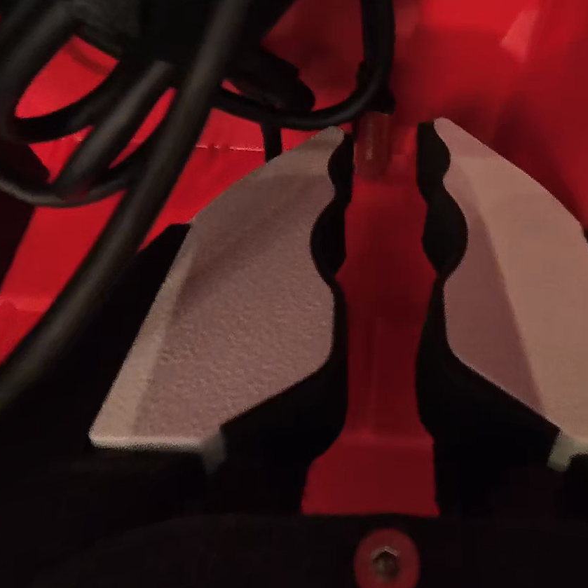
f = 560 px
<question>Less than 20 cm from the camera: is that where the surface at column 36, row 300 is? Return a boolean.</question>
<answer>true</answer>
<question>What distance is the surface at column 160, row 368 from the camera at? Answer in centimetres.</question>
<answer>Looks like 7.8 cm.</answer>
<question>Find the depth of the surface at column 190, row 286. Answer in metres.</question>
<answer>I'd say 0.088 m.</answer>
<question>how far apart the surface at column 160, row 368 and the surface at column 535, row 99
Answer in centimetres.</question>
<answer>Roughly 9.2 cm in a straight line.</answer>
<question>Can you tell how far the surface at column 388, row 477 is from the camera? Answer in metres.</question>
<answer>The camera is 0.133 m from the surface at column 388, row 477.</answer>
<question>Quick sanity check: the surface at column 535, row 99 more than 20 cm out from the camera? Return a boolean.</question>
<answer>false</answer>
